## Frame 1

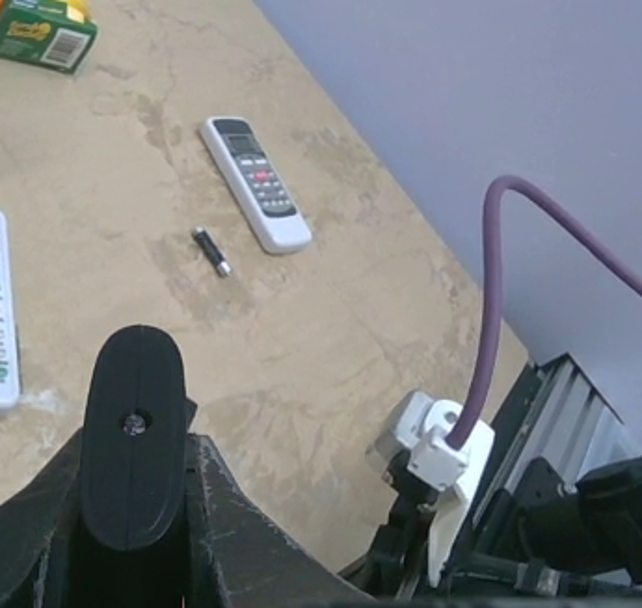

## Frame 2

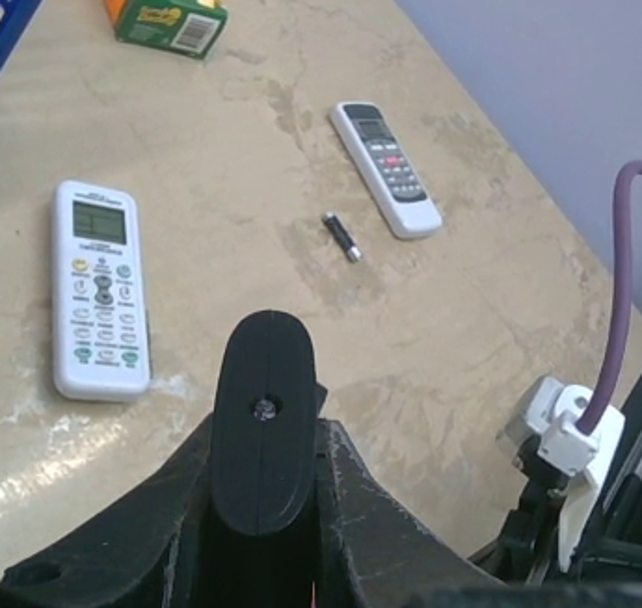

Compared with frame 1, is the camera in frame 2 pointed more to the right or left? left
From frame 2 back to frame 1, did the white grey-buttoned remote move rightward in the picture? no
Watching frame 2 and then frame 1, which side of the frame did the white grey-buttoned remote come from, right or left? right
